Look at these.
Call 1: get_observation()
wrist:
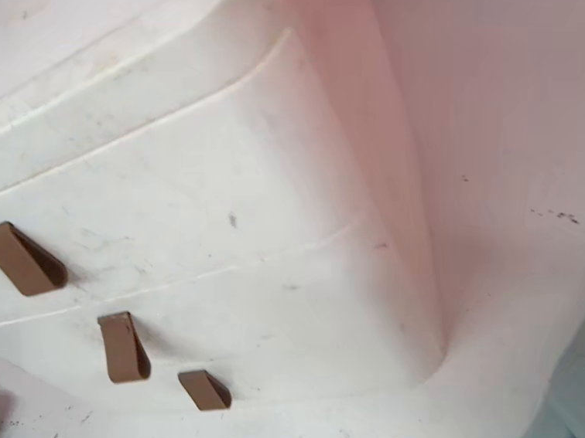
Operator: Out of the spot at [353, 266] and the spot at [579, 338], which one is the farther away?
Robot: The spot at [579, 338].
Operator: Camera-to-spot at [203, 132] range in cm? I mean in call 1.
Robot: About 16.0 centimeters.
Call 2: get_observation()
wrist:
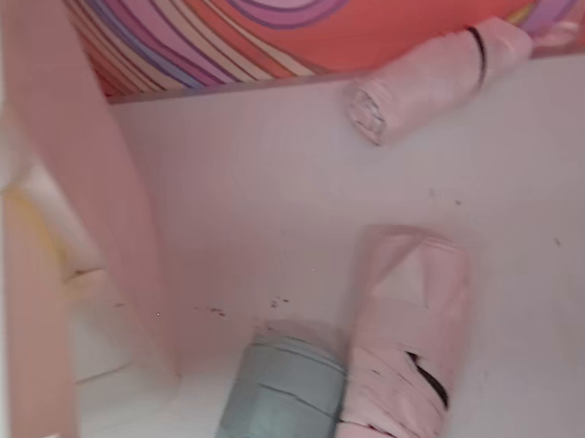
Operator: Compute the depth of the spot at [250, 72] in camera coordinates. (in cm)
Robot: About 57.0 centimeters.
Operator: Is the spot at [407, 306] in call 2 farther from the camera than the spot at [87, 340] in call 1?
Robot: Yes.
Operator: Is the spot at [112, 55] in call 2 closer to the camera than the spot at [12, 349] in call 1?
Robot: No.
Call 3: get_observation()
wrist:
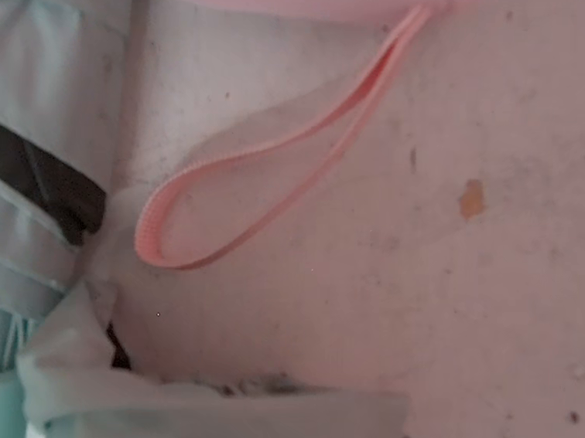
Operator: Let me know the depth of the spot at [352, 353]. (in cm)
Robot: About 10.9 centimeters.
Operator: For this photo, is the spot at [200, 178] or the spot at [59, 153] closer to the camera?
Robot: The spot at [59, 153].
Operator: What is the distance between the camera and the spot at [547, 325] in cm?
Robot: About 10.7 centimeters.
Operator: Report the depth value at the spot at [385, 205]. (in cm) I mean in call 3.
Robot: About 10.8 centimeters.
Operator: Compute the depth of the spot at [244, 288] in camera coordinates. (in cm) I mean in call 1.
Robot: About 22.8 centimeters.
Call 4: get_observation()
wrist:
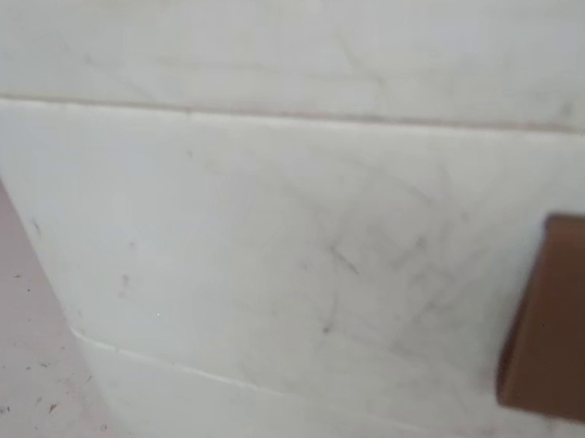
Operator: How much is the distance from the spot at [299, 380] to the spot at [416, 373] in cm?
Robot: About 3.1 centimeters.
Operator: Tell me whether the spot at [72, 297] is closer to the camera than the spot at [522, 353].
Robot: No.
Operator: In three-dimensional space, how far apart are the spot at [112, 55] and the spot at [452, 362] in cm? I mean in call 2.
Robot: About 43.9 centimeters.
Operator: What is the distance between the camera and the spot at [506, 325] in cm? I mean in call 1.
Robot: About 32.0 centimeters.
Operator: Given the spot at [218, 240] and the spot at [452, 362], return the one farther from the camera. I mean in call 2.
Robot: The spot at [218, 240].
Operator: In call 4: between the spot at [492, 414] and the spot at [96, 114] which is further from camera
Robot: The spot at [492, 414].
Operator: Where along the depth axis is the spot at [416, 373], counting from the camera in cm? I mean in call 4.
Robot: About 12.3 centimeters.
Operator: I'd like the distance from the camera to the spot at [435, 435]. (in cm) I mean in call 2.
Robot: About 32.5 centimeters.
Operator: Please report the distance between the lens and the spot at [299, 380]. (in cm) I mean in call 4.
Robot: About 13.7 centimeters.
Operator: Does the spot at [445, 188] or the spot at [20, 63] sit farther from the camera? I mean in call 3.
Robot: The spot at [445, 188].
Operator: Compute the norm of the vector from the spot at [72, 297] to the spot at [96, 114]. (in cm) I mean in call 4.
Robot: About 6.4 centimeters.
